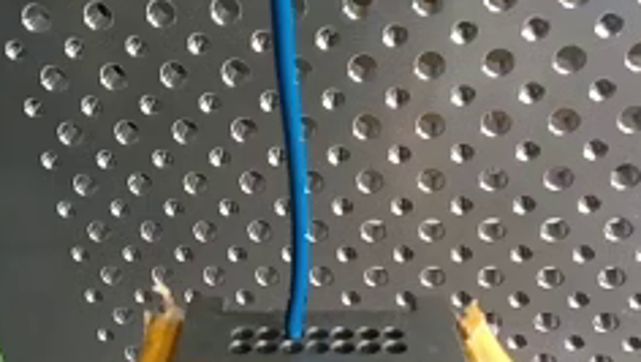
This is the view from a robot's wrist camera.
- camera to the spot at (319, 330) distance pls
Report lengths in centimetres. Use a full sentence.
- The spot at (319, 330) sits 12.2 centimetres from the camera.
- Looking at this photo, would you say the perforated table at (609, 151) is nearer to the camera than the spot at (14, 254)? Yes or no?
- yes
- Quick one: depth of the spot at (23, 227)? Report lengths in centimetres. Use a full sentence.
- The distance from the camera to the spot at (23, 227) is 30.0 centimetres.
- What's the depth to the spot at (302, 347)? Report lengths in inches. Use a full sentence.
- The spot at (302, 347) lies at roughly 4.6 inches from the camera.
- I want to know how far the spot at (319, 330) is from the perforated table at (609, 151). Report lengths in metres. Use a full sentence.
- The distance separating the spot at (319, 330) and the perforated table at (609, 151) is roughly 0.166 metres.
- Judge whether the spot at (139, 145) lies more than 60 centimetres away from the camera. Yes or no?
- no
